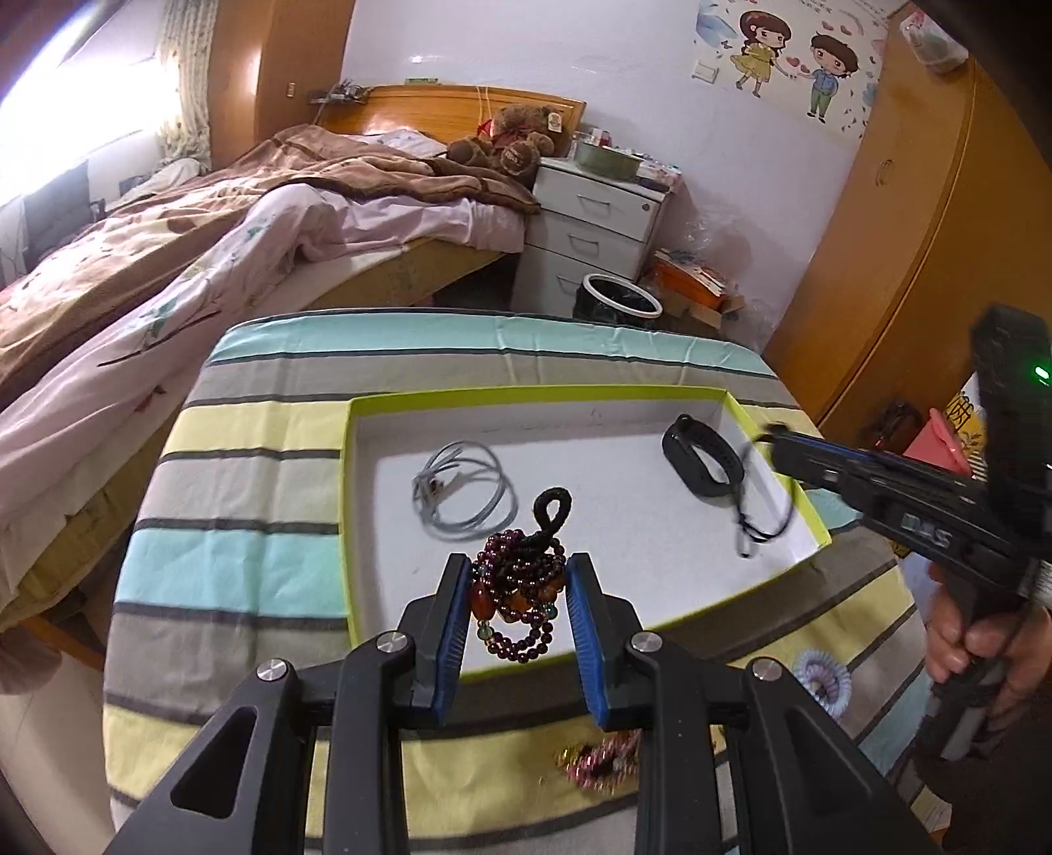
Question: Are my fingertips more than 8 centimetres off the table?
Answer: no

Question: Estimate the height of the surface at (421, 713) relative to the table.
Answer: roughly 10.0 centimetres

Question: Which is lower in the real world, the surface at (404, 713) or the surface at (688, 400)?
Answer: the surface at (688, 400)

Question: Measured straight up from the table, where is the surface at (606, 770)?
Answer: roughly 1.7 centimetres

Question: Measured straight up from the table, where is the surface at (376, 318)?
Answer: roughly 0.0 centimetres

